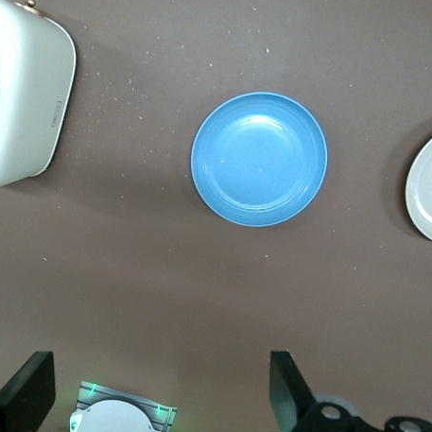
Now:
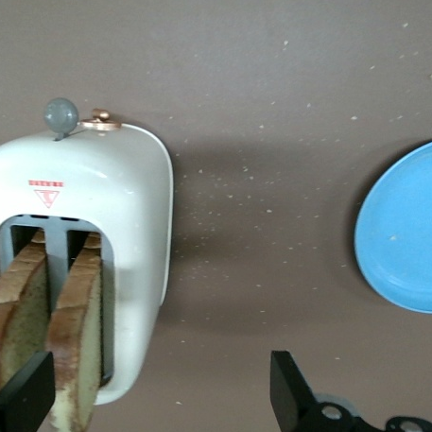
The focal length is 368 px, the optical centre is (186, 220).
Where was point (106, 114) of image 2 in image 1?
[32, 2]
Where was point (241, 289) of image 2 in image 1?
[110, 175]
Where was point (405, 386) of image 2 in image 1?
[215, 286]
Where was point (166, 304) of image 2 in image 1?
[53, 172]
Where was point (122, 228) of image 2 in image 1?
[7, 58]
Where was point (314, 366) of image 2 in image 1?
[152, 253]
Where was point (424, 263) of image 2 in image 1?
[240, 187]
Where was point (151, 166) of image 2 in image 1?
[48, 41]
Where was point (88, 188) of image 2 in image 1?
out of view
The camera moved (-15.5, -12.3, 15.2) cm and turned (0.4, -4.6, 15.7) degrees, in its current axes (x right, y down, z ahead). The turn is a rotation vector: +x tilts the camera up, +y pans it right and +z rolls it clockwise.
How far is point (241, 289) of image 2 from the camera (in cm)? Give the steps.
Match in image 1: (110, 175)
Lens distortion: small
Without the rotation = (110, 175) rotated by (-0.4, 4.6, -15.7) degrees = (131, 196)
Parallax in x = 131 - 241 = -110 px
Pixels from centre = 131 - 186 = -55 px
Depth = (focal length * move right - pixels from centre * move ahead) / parallax = (368 * (-15.5) - (-55) * 15.2) / (-110) = (-5704 - (-836)) / (-110) = -4868 / (-110) = 44.3 cm
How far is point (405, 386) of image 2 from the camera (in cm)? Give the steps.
Match in image 1: (215, 286)
Lens distortion: small
Without the rotation = (215, 286) rotated by (-0.4, 4.6, -15.7) degrees = (262, 275)
Parallax in x = 262 - 405 = -143 px
Pixels from centre = 262 - 186 = 76 px
Depth = (focal length * move right - pixels from centre * move ahead) / parallax = (368 * (-15.5) - 76 * 15.2) / (-143) = (-5704 - 1155.2) / (-143) = -6859.2 / (-143) = 48.0 cm
